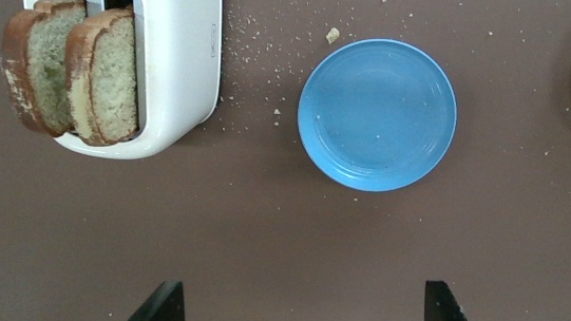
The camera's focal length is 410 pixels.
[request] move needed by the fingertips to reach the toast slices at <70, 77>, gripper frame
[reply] 18 cm left, 9 cm up and 14 cm forward in the gripper frame.
